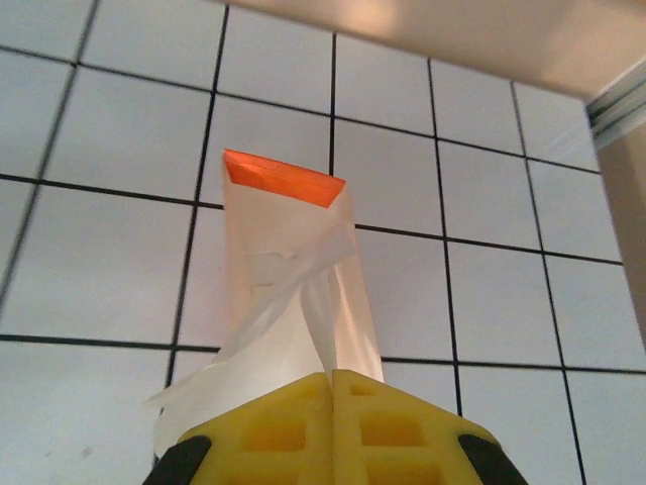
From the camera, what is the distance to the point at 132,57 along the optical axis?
1.015ft

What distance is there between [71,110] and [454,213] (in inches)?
12.10

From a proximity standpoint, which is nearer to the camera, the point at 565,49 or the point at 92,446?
the point at 92,446

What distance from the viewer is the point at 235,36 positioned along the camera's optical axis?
34.3 centimetres

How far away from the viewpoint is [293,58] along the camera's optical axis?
353mm

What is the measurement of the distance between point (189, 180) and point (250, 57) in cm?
13.1

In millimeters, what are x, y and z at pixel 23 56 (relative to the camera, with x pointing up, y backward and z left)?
(137, -285, 216)

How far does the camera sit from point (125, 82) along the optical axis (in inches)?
11.82

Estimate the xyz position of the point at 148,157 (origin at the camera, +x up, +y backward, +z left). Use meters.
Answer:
(0.064, -0.286, 0.125)

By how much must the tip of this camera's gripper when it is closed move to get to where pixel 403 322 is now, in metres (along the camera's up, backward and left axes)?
(-0.022, -0.203, -0.058)

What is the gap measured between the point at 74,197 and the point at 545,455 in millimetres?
379

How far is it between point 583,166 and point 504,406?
0.271m

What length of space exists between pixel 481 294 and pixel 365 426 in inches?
11.14

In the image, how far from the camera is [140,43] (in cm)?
31.5

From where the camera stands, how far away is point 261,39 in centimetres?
35.0

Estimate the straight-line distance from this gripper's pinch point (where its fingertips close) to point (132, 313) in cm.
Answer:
19.7

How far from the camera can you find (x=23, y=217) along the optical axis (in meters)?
0.249

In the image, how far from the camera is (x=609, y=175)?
45.3 cm

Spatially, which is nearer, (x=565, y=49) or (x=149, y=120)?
(x=149, y=120)

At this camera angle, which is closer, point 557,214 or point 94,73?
point 94,73

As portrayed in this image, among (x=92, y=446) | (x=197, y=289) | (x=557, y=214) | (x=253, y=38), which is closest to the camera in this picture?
(x=92, y=446)

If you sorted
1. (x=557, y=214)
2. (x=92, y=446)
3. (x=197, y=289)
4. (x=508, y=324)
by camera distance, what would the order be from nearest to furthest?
(x=92, y=446) < (x=197, y=289) < (x=508, y=324) < (x=557, y=214)

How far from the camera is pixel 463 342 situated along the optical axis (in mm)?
305

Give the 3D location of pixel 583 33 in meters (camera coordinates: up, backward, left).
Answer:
(0.207, -0.384, -0.254)

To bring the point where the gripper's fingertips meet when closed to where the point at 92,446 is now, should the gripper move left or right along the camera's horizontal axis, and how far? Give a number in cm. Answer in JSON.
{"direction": "left", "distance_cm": 13.0}

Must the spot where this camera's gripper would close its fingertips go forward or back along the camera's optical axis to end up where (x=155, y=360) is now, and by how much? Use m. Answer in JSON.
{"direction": "forward", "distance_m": 0.150}

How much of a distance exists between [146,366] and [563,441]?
30.5 centimetres
